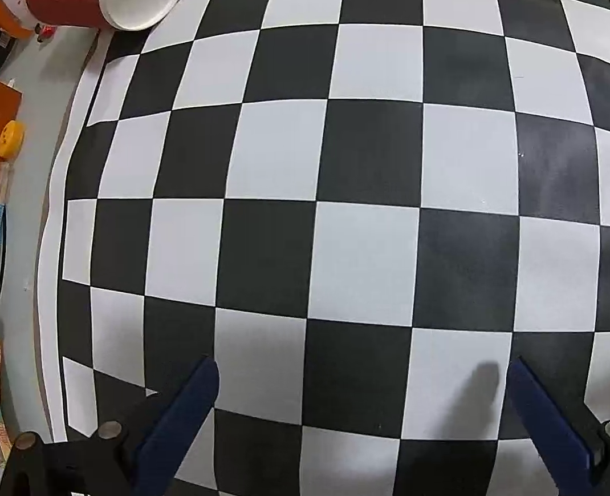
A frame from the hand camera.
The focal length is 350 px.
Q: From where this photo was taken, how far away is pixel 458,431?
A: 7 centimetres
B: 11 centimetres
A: B
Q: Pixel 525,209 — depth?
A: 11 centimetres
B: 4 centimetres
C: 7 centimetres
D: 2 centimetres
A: A
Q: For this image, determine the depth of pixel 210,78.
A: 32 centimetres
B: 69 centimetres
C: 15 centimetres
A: C
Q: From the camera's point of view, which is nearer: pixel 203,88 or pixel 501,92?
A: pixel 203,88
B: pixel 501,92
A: B
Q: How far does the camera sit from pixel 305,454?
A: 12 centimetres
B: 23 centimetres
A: A
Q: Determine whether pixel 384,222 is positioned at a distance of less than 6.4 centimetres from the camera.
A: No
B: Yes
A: A
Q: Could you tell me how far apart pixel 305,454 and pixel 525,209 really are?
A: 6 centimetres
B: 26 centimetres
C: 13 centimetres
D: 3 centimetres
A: C
